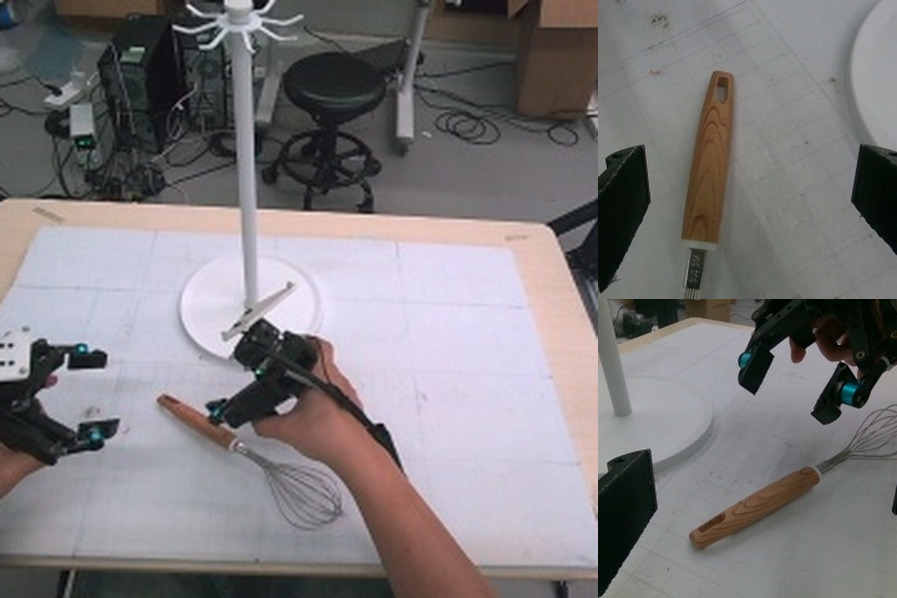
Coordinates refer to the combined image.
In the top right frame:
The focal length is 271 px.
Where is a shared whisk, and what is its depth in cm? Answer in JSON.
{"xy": [710, 168], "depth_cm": 16.0}
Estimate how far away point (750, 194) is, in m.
0.17
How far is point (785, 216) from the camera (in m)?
0.16
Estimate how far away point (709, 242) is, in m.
0.15
